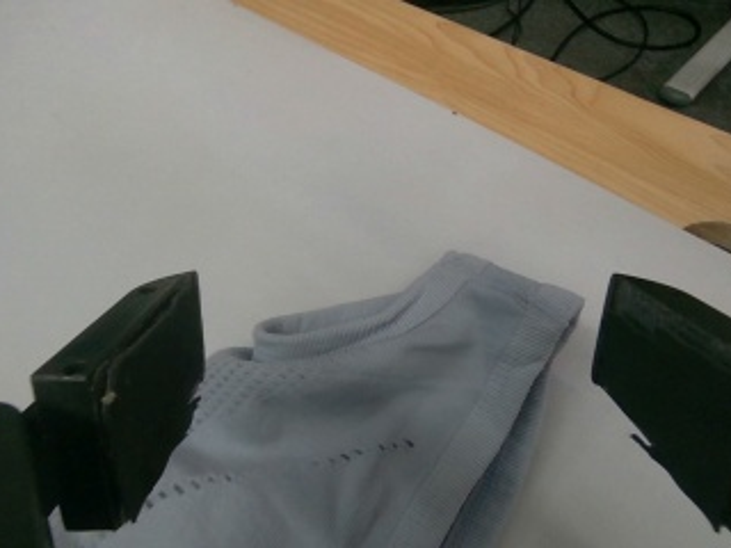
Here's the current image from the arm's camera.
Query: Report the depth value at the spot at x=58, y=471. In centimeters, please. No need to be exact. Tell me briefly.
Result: Roughly 6 centimetres from the viewpoint.
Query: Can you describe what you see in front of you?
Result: A piece of blue-grey ribbed fabric clothing lies on a white surface between my two dark gripper fingers. The surface has a light wooden edge, and beyond it some black cables lie on a dark floor.
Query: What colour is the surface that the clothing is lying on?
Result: White
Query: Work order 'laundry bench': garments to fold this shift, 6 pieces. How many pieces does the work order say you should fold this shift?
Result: 6 pieces
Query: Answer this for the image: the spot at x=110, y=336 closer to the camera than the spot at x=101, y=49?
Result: Yep.
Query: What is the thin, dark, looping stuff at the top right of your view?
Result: Those are black cables on the floor.
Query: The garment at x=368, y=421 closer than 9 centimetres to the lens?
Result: Nope.
